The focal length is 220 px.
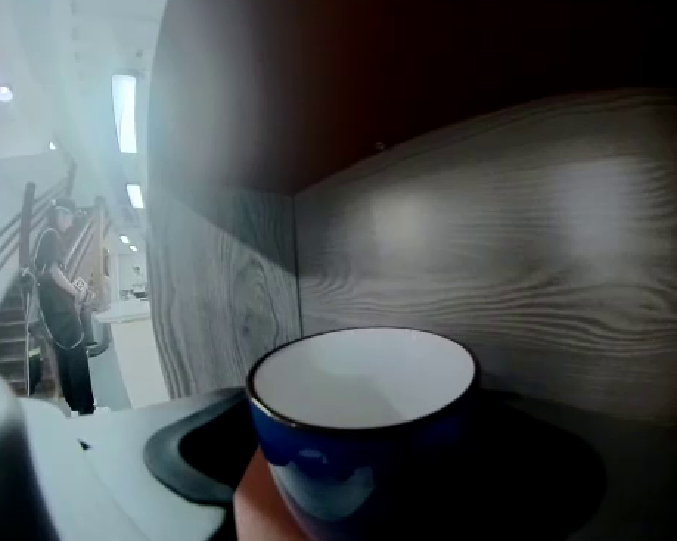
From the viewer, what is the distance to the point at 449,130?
0.114 m

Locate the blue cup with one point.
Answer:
(362,428)

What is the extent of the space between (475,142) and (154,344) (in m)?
0.257

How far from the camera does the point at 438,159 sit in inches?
4.83

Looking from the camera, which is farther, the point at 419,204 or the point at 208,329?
the point at 208,329

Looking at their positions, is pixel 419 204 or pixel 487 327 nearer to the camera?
pixel 487 327

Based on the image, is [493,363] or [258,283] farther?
[258,283]

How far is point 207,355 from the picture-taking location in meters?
0.167

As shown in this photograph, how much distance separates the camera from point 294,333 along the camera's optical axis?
0.225 meters

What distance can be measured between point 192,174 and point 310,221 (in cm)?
11.1

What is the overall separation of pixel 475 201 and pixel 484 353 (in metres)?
0.088

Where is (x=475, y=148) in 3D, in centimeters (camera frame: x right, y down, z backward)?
(7.6, -7.1, -10.5)

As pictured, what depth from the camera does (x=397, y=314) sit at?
15.3cm

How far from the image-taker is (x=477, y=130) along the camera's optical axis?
10.2cm

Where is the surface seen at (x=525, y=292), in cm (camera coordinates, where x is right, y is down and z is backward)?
(9.6, 1.0, -9.2)

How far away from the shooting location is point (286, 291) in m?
0.223

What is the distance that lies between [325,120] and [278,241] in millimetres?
127

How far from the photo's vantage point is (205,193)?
173 millimetres
